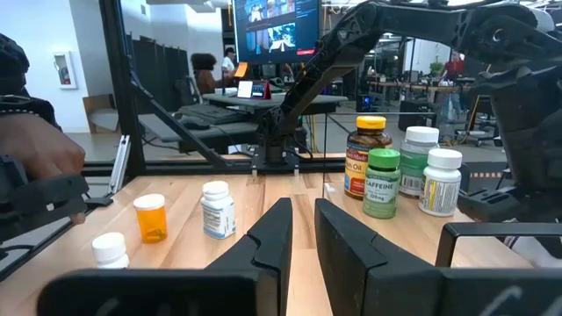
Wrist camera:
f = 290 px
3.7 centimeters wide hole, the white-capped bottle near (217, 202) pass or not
No
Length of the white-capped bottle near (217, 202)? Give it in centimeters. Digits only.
9.1
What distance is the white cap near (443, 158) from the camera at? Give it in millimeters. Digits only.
403
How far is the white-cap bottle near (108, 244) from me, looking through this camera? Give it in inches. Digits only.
12.9
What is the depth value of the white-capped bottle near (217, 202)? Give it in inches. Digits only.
17.2
